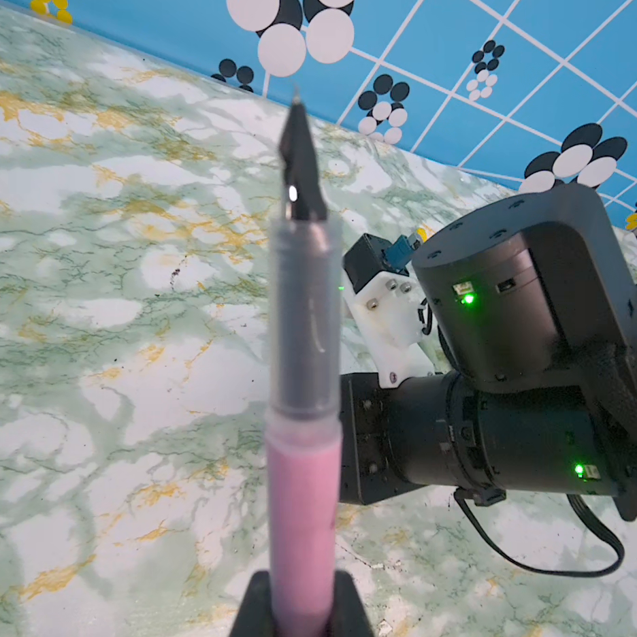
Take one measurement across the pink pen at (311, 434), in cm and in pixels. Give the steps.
Actual span ~ 1.2 cm
Edge pixels: (265, 434), (341, 434)
Apparent span = 341 - 265 = 76 px
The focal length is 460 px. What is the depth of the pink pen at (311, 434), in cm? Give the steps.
Depth = focal length * actual span / apparent span = 460 * 1.2 / 76 = 7.3 cm
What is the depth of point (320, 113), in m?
0.592
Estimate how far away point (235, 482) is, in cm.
31.2
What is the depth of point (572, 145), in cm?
67.5
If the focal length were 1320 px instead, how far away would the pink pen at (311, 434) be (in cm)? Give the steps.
Depth = focal length * actual span / apparent span = 1320 * 1.2 / 76 = 20.8 cm
